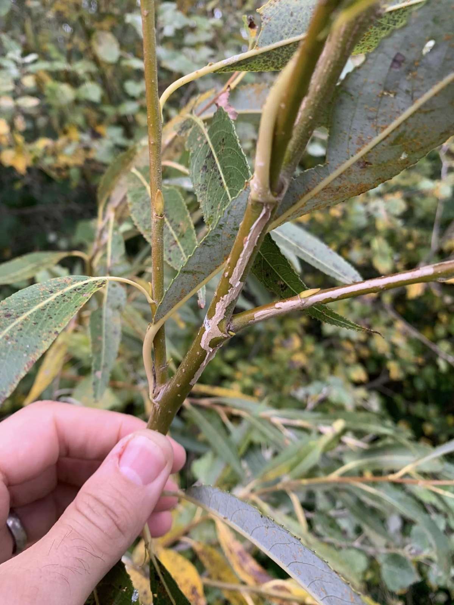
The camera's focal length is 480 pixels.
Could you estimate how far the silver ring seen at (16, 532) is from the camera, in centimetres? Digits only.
16.6
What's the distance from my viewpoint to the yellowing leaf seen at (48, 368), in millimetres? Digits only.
222
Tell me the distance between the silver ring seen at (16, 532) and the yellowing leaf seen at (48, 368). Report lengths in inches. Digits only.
2.9
